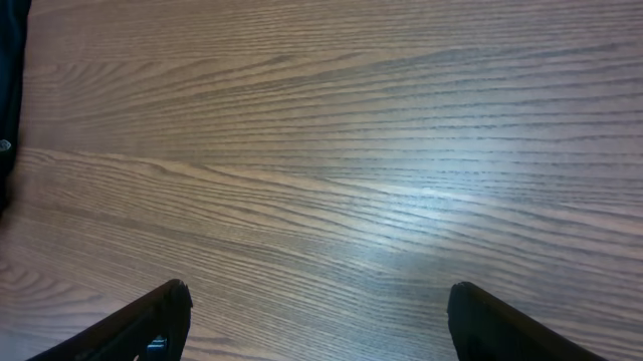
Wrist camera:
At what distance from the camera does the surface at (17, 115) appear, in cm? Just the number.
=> 47.6
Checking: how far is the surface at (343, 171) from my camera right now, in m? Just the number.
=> 0.295
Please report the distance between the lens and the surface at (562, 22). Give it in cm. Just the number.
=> 24.8
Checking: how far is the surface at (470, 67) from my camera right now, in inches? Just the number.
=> 10.5
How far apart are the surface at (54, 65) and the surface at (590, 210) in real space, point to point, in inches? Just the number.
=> 25.5
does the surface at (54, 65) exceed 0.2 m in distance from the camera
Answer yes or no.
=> yes
